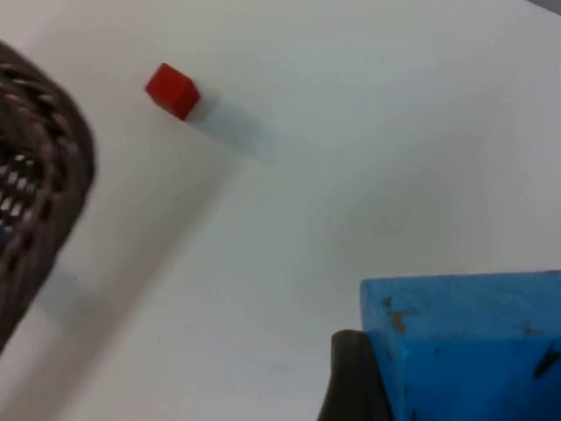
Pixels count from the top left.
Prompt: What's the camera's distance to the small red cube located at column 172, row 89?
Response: about 0.416 meters

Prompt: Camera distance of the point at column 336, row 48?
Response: about 0.449 meters

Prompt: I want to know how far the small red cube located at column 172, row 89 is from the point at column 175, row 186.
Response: about 0.075 meters

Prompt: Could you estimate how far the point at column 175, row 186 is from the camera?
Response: about 0.425 meters

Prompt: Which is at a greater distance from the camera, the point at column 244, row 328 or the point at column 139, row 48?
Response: the point at column 139, row 48

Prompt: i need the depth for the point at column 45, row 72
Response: about 0.463 meters

